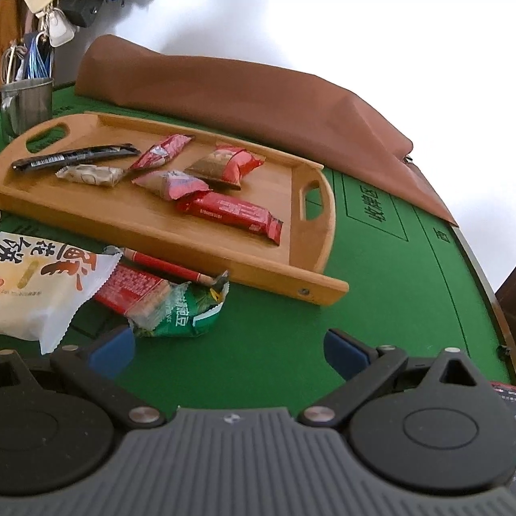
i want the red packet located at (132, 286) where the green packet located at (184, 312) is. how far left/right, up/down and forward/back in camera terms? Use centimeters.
3.5cm to the right, 1.4cm down, 0.9cm back
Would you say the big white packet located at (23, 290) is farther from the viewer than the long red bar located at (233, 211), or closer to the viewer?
Closer
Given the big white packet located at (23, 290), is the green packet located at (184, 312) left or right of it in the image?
Right
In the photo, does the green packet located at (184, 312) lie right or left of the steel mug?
Right
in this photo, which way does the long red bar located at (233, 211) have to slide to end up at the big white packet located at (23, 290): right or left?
Left
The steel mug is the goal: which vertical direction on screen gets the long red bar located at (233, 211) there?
Up
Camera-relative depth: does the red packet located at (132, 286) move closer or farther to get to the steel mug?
Farther
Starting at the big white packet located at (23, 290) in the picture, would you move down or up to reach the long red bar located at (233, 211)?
Up
